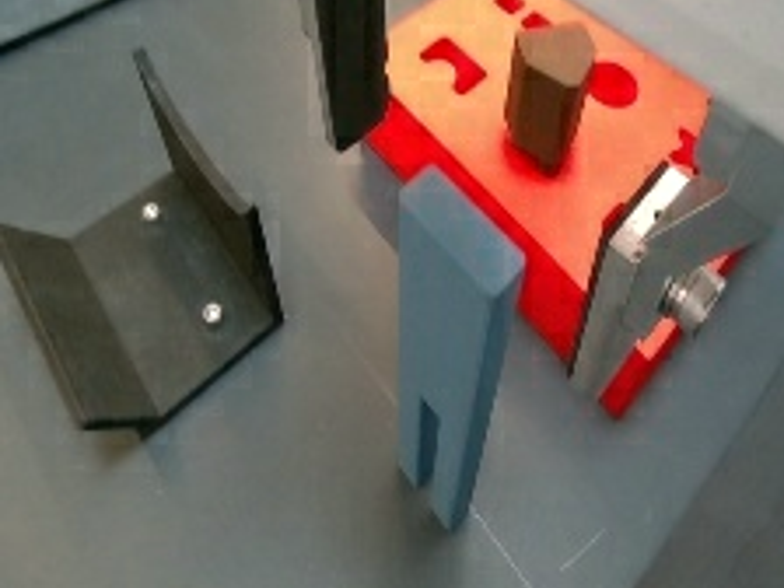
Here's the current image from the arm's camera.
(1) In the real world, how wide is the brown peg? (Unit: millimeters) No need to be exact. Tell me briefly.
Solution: 41 mm or so.
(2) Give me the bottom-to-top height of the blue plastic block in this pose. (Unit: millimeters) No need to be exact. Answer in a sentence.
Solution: It's 151 mm tall.
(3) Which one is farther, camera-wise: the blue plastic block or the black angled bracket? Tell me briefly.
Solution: Probably the black angled bracket.
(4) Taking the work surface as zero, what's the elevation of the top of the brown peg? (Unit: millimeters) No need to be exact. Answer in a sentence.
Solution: Its top is 101 mm up.
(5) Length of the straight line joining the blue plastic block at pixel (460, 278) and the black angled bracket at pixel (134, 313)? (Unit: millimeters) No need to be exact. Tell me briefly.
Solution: Close to 237 mm.
